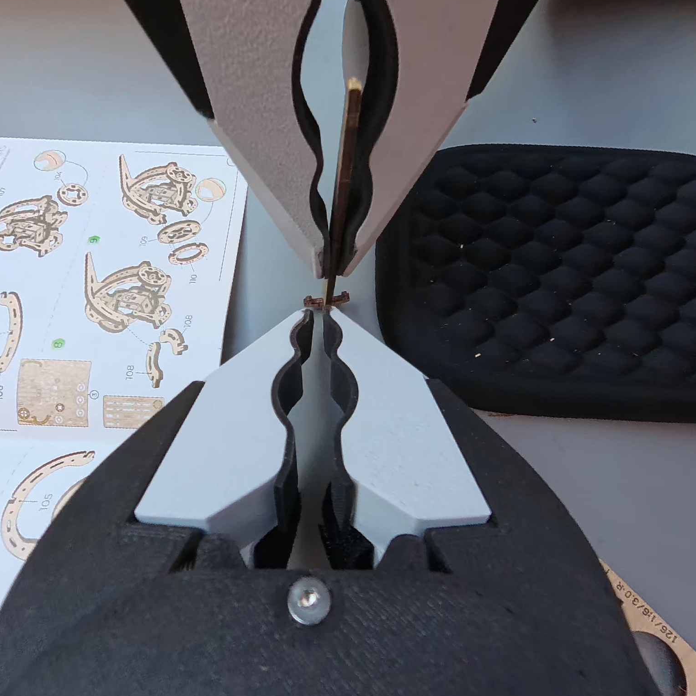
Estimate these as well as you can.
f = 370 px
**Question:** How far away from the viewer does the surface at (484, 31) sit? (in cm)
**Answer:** Approximately 7.7 cm.

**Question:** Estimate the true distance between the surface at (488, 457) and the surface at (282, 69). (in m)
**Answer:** Straight line: 0.090 m.

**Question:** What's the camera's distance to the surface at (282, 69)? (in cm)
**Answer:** About 7.4 cm.

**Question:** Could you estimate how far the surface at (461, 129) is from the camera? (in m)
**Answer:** It's about 0.202 m away.

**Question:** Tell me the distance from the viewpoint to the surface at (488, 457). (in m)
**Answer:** Depth: 0.077 m.

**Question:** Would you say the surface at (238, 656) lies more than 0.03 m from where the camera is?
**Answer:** Yes

